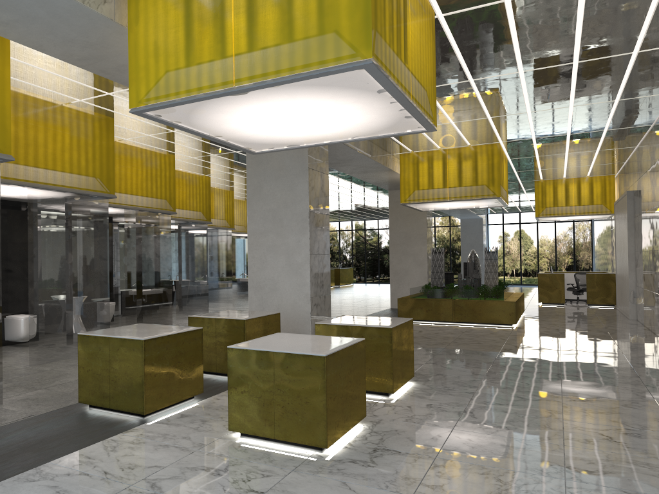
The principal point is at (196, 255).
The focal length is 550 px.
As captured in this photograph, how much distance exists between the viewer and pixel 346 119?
7.56m

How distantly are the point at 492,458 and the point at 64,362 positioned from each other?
8757 millimetres

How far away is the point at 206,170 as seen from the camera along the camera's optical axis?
22.1 meters

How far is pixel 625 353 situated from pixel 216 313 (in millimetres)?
9636

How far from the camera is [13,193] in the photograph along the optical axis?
13.5 metres

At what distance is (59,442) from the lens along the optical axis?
678 cm

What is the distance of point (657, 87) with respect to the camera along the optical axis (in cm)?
1191

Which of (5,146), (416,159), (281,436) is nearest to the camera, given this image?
(281,436)

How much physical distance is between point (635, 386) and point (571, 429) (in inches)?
141

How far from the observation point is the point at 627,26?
28.8 feet

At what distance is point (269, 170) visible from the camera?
43.4ft

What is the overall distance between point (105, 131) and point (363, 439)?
9.77 m

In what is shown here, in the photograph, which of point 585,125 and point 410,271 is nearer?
point 585,125

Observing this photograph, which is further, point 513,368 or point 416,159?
point 416,159

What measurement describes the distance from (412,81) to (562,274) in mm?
23628

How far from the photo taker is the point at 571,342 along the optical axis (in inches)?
565

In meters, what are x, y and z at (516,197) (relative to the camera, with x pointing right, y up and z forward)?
(19.52, 3.51, 33.44)

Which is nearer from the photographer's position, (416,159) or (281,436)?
(281,436)

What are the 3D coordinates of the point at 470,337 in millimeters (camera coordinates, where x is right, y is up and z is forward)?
(7732, -2312, 15475)

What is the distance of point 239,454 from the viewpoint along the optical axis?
6304mm

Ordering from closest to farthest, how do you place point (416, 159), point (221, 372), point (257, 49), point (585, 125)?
point (257, 49), point (221, 372), point (585, 125), point (416, 159)

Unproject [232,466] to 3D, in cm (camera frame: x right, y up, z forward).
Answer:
(38, -228, 593)

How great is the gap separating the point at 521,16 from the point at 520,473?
6678 mm
